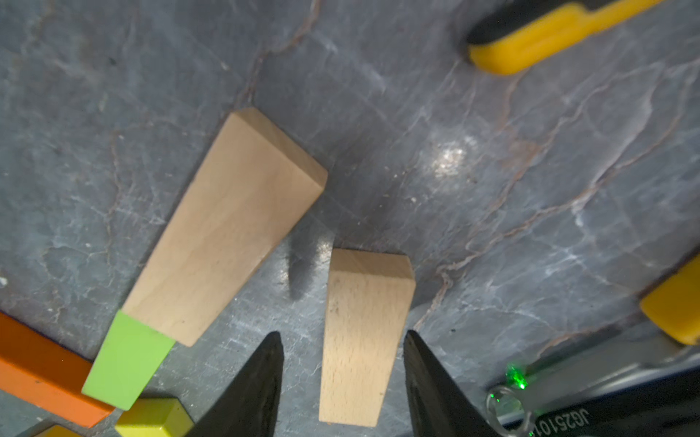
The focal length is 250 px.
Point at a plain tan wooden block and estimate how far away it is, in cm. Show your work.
Location: (363, 332)
Opposite edges: (324, 334), (399, 342)
Size in pixels = √((399 - 324)² + (342 - 334)²) = 75 px
Real size ≈ 3.0 cm
Distance from the camera = focal length · real size / size in pixels = 250 · 3.0 / 75 = 10.0 cm
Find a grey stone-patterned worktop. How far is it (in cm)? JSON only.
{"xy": [451, 159], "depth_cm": 7.8}
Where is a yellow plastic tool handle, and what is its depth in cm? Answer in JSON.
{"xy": [531, 50], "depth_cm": 5.2}
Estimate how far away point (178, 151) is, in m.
0.081
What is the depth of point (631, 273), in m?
0.093
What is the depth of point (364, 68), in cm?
6.8
